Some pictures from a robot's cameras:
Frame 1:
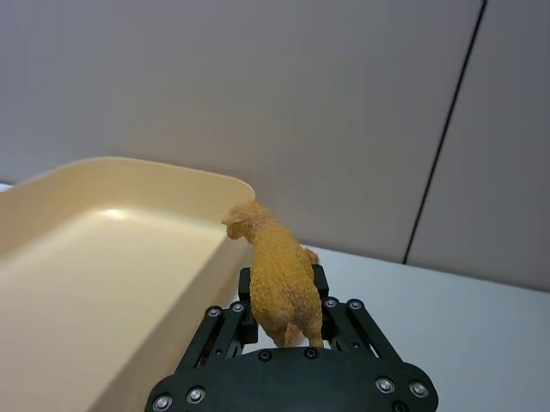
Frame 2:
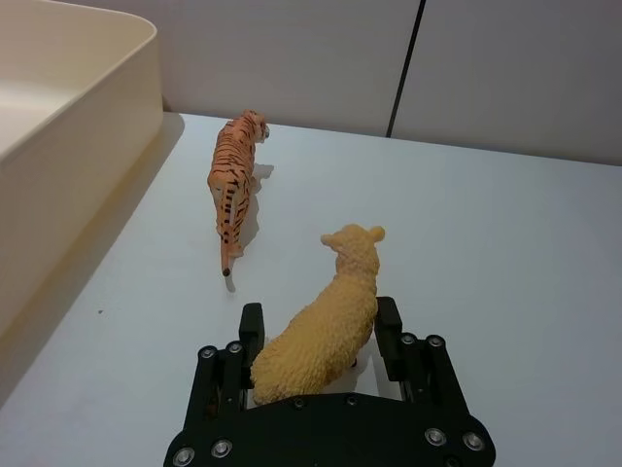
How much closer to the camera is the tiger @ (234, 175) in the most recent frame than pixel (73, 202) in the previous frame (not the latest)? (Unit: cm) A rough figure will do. 23 centimetres.
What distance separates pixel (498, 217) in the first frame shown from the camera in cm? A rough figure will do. 39 centimetres.
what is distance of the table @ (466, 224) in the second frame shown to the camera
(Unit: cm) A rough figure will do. 29 centimetres.
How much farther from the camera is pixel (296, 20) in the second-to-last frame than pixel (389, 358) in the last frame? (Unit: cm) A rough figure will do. 20 centimetres.
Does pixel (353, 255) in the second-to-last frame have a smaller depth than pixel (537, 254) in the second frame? No.
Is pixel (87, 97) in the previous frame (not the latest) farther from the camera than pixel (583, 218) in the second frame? Yes.
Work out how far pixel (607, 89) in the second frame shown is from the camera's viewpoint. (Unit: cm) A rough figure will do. 34 centimetres.
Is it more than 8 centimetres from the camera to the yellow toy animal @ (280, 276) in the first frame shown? Yes.
